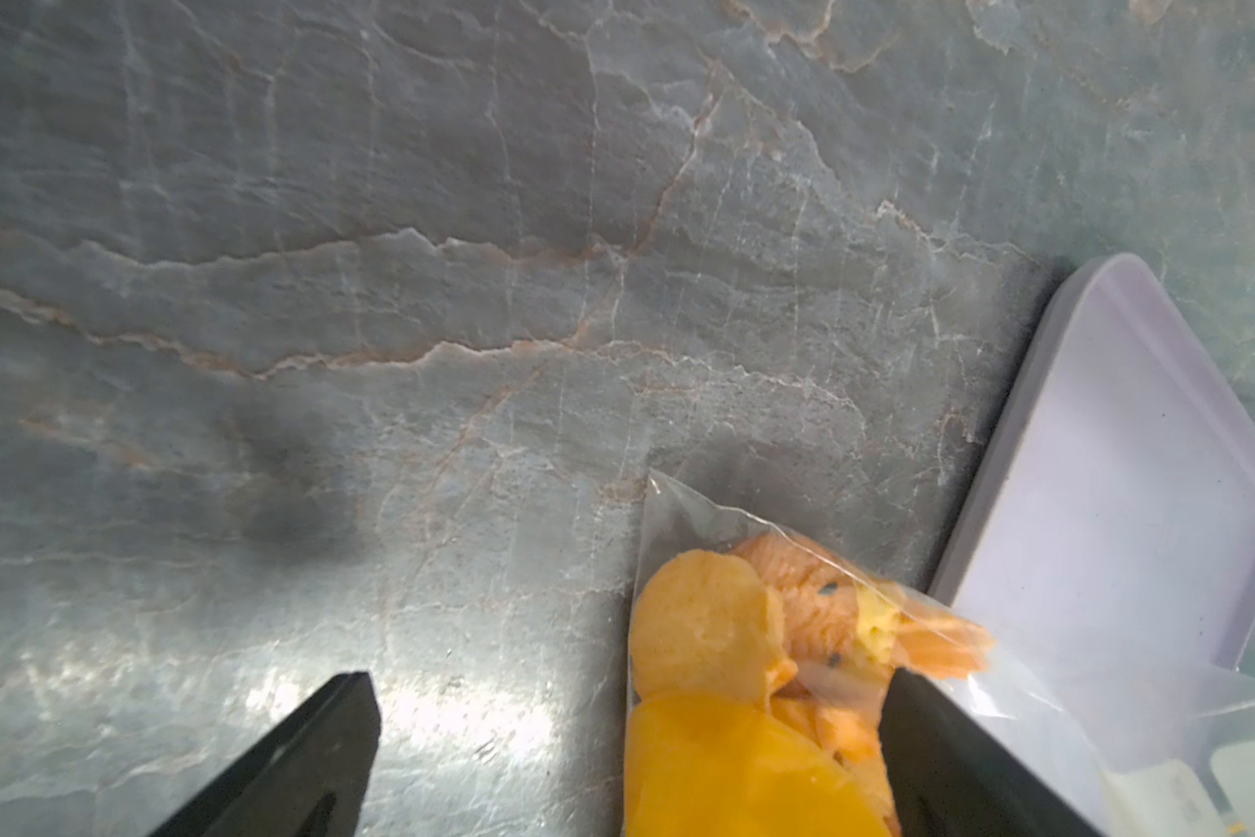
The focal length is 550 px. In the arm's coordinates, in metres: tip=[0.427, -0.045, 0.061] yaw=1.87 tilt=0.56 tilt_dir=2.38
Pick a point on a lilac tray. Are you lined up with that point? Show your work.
Lilac tray: pixel (1129, 508)
Going straight down, the gripper lands at: (533, 581)
Error right in the image ~ 0.316 m
Error up in the image ~ -0.041 m (measured parallel to the ground, though from here the point appears above the landing spot)
Image right, in the arm's axes = (cos(yaw), sin(yaw)) = (cos(1.87), sin(1.87)) = (-0.295, 0.956)
Image up, in the arm's axes = (-sin(yaw), cos(yaw)) = (-0.956, -0.295)
Move = error right * image right + error up * image up = 0.316 * (-0.295, 0.956) + (-0.041) * (-0.956, -0.295) = (-0.054, 0.314) m
Target = tip + move = (0.427, -0.045) + (-0.054, 0.314) = (0.373, 0.269) m
Distance to move = sqrt((-0.054)**2 + 0.314**2) = 0.319 m
Lined up (within 0.02 m)? 0.319 >= 0.02, so no
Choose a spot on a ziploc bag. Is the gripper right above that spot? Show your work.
Ziploc bag: pixel (771, 638)
Going straight down, the gripper lands at: (533, 581)
Error right in the image ~ 0.053 m
Error up in the image ~ -0.015 m
Image right, in the arm's axes = (cos(yaw), sin(yaw)) = (cos(1.87), sin(1.87)) = (-0.295, 0.956)
Image up, in the arm's axes = (-sin(yaw), cos(yaw)) = (-0.956, -0.295)
Move = error right * image right + error up * image up = 0.053 * (-0.295, 0.956) + (-0.015) * (-0.956, -0.295) = (-0.001, 0.055) m
Target = tip + move = (0.427, -0.045) + (-0.001, 0.055) = (0.426, 0.010) m
Distance to move = sqrt((-0.001)**2 + 0.055**2) = 0.055 m
Lined up (within 0.02 m)? 0.055 >= 0.02, so no
